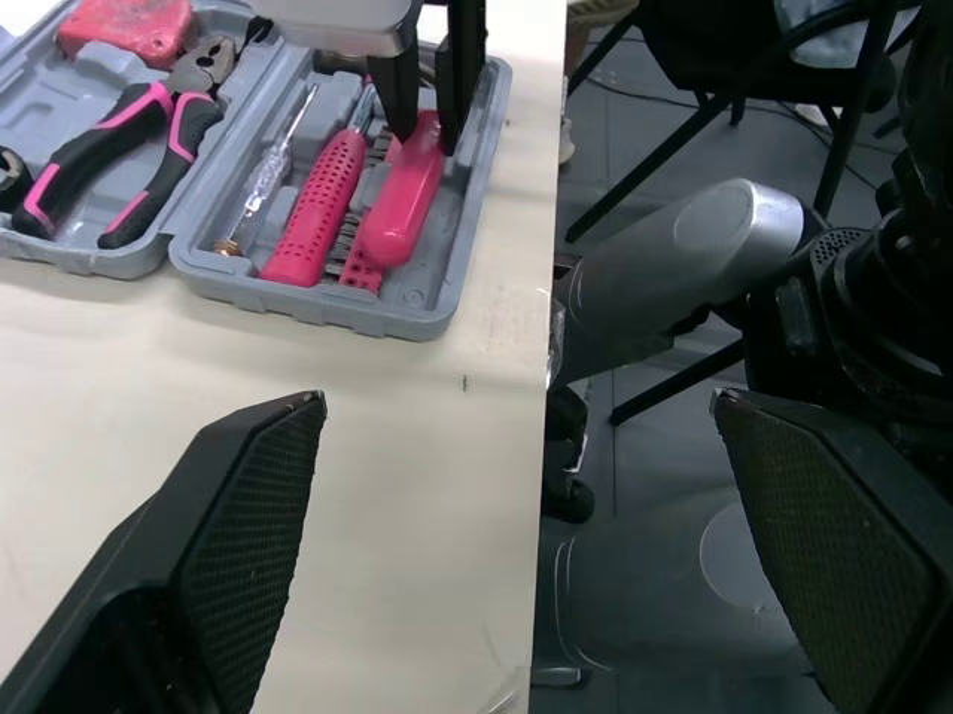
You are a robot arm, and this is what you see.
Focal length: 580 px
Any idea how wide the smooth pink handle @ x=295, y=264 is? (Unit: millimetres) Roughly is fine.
21 millimeters
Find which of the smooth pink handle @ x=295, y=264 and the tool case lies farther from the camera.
The tool case
